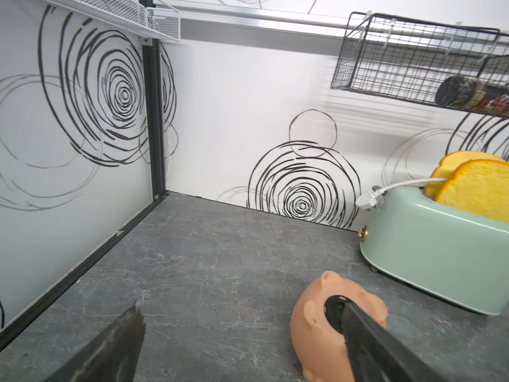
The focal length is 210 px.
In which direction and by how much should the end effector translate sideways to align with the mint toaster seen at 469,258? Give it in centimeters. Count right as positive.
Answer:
36.7
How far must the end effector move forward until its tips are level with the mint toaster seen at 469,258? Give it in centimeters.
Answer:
19.9
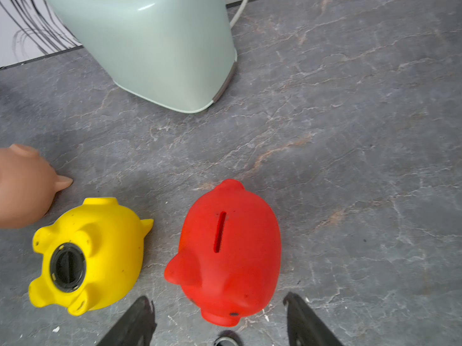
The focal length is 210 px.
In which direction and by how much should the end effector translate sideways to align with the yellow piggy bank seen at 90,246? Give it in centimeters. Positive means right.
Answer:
-12.3
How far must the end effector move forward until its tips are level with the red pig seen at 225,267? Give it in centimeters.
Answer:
5.9
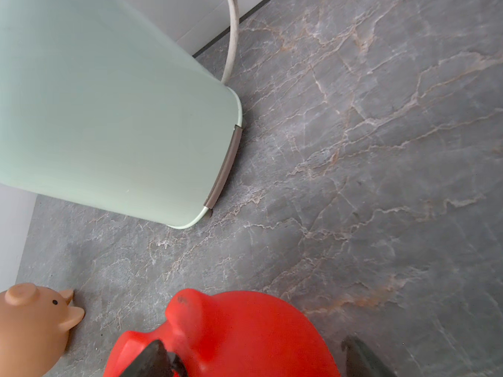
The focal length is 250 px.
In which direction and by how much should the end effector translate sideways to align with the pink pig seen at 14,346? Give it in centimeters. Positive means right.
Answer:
-28.3
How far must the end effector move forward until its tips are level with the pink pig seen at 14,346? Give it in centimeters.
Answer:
13.0
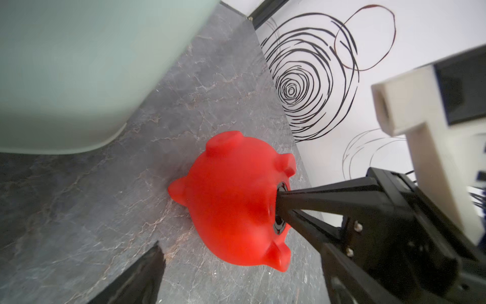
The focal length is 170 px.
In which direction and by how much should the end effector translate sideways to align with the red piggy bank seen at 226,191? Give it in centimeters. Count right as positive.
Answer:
-1.1
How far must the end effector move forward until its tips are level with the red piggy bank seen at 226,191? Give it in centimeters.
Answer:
4.1
